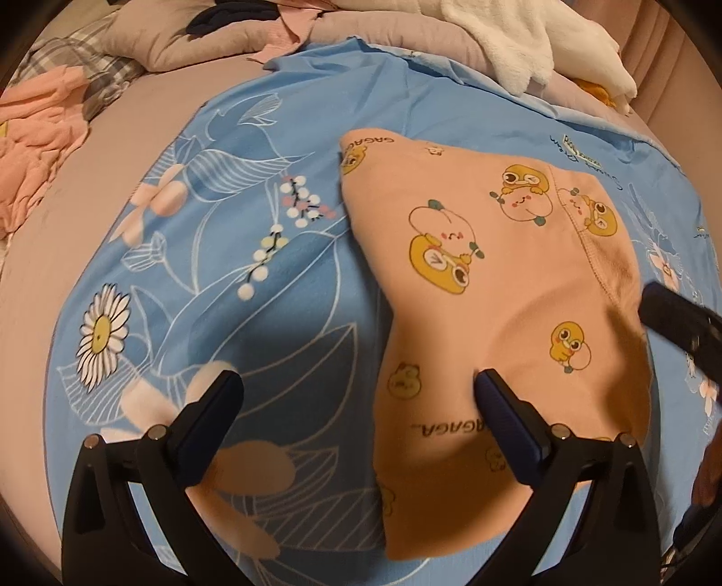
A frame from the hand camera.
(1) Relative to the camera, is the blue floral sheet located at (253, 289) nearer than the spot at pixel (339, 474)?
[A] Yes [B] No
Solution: B
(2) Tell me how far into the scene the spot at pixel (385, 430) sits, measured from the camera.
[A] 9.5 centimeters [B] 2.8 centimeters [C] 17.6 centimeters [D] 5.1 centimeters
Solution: A
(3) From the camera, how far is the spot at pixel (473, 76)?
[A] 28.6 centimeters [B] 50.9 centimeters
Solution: A
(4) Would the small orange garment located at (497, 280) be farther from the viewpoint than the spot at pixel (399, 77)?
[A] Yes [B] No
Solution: B
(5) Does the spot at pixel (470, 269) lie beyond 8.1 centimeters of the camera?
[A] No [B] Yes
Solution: B
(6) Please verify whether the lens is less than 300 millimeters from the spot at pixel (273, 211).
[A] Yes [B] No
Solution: A
